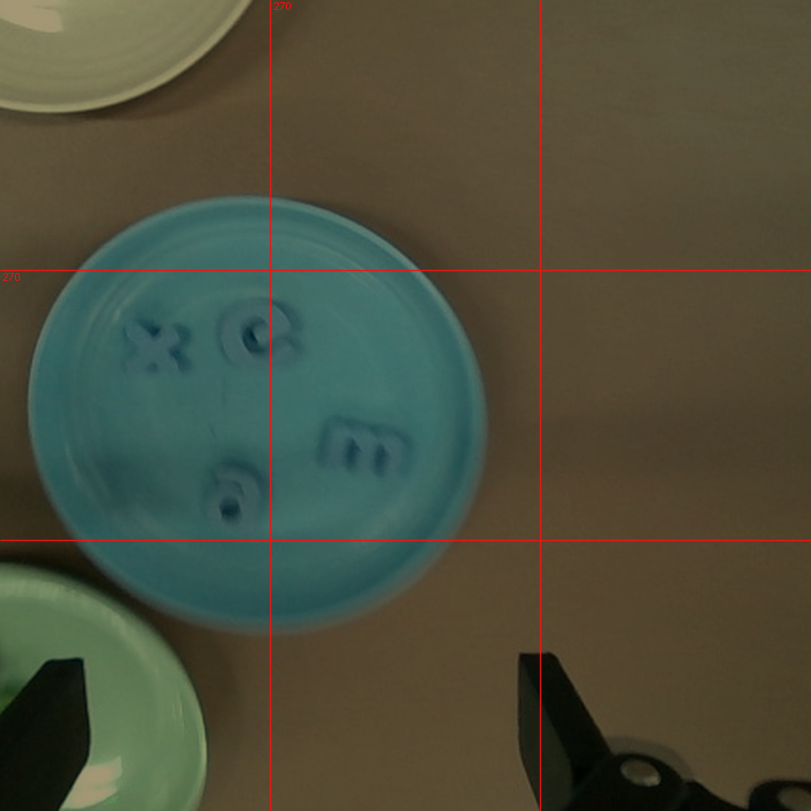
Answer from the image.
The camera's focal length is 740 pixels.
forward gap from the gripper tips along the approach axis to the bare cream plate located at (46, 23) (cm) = 15.7
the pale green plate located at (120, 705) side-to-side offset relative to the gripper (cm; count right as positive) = -10.9
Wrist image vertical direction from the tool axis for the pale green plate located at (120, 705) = down
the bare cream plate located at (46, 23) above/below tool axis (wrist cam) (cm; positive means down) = -19.8
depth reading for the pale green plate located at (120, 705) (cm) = 38.6
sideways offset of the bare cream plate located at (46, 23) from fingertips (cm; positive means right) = -11.2
